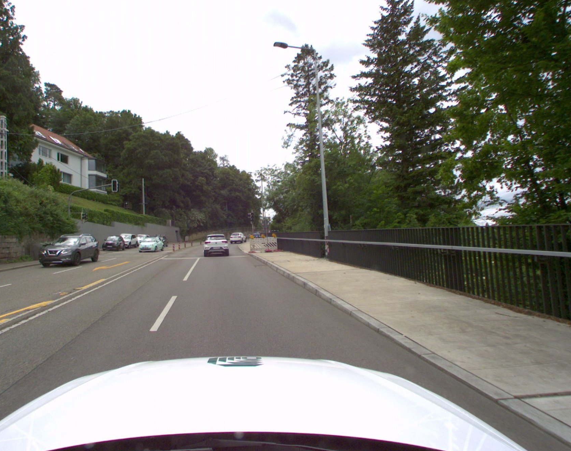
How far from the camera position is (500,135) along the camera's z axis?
853cm

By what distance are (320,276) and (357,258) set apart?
2.93 meters

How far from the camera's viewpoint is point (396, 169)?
28398 millimetres

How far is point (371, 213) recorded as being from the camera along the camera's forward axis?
21.1m

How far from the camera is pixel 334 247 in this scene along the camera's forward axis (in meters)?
14.7

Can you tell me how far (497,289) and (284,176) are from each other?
3898 centimetres

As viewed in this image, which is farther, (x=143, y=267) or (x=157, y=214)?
(x=157, y=214)

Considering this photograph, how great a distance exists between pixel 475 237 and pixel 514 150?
2.40 meters

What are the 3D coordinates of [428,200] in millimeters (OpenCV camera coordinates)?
(9810, -1710, 25563)

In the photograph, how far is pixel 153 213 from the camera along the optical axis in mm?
62824

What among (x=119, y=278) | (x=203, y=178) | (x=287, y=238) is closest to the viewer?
(x=119, y=278)

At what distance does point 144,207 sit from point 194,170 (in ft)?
80.1

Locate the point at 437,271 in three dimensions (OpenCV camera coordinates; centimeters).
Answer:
(340, 106, 836)

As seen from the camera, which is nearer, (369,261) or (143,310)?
(143,310)

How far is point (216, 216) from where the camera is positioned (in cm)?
7437

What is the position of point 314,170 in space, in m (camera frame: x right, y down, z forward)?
(1.77, -3.80, 23.75)

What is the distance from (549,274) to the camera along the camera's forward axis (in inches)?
279

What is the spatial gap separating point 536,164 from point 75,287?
11771mm

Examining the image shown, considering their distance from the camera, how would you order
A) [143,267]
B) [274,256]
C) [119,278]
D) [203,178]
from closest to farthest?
[119,278] → [143,267] → [274,256] → [203,178]

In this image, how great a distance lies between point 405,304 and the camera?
6.57m

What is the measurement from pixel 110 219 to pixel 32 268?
25.2 meters

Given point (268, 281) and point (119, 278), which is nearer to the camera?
point (268, 281)

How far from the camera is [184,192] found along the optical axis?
72.5 meters
